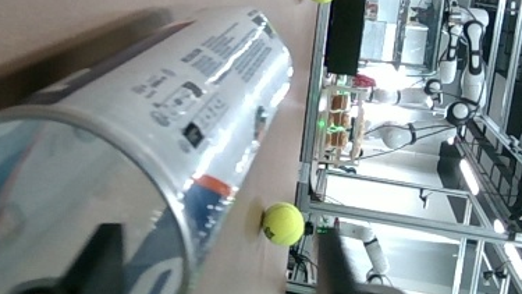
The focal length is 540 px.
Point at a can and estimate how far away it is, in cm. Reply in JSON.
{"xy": [142, 144], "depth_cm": 14.1}
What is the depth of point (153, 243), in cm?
17.1
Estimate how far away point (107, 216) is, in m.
0.209
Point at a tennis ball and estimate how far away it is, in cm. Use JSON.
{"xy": [281, 222], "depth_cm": 85.1}
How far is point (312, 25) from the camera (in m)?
1.349
